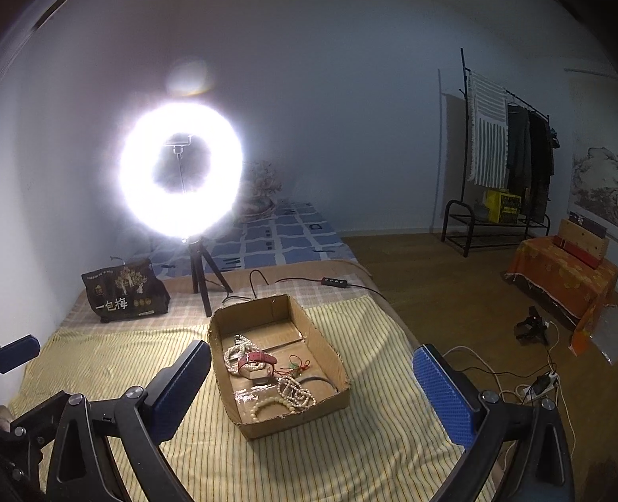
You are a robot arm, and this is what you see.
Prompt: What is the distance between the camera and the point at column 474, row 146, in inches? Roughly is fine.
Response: 56 in

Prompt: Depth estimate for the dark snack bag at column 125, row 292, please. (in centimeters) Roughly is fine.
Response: 49 cm

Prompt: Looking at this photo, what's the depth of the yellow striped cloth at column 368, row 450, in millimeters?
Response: 238 mm

